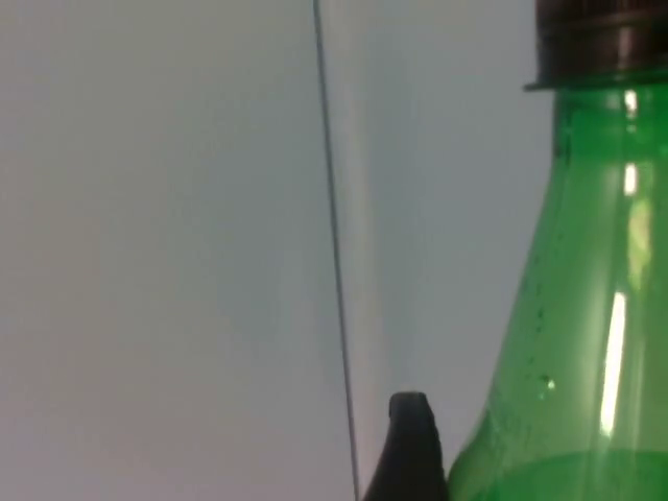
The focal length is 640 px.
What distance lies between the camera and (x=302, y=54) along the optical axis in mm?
297

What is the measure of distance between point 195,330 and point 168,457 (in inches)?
2.14

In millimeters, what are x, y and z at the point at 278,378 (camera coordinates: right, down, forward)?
(-28, 54, 298)

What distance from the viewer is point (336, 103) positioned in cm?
30.2

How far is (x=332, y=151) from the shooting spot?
30.6cm

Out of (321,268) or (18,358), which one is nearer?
(18,358)

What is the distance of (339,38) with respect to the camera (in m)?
0.297

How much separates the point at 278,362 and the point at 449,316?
0.273 ft

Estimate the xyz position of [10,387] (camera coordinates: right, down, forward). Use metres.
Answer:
(-0.121, 0.047, 0.240)

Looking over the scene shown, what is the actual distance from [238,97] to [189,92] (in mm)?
22

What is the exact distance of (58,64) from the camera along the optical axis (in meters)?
0.244

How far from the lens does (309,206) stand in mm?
302

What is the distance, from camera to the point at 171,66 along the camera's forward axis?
267 mm

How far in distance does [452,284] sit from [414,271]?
0.060 ft

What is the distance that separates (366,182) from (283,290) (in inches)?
2.55

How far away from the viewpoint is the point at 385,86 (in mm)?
294

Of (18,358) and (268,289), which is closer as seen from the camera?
(18,358)

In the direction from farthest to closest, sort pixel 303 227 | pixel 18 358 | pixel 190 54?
pixel 303 227
pixel 190 54
pixel 18 358

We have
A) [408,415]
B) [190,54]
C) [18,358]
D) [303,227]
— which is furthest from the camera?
[303,227]

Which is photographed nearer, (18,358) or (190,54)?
(18,358)

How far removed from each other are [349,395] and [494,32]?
18.1 cm

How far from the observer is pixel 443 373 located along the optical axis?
12.16 inches

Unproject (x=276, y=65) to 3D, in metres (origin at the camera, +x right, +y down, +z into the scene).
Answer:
(-0.028, -0.089, 0.290)
